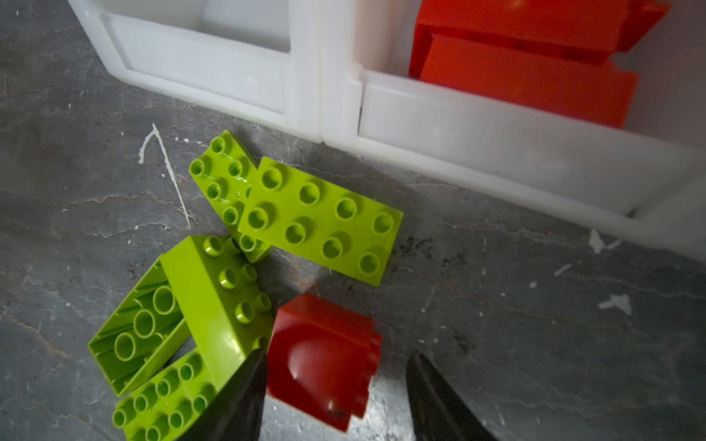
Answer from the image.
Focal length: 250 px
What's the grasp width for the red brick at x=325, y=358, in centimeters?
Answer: I'd say 4.1 cm.
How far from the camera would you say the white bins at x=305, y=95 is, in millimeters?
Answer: I'd estimate 90 mm.
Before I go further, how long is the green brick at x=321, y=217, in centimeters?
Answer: 6.2 cm or so.
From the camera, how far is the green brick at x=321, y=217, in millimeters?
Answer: Roughly 102 mm from the viewpoint.
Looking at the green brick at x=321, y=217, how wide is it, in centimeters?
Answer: Maybe 3.1 cm.
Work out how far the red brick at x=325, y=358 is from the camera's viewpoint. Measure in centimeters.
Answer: About 9.3 cm from the camera.
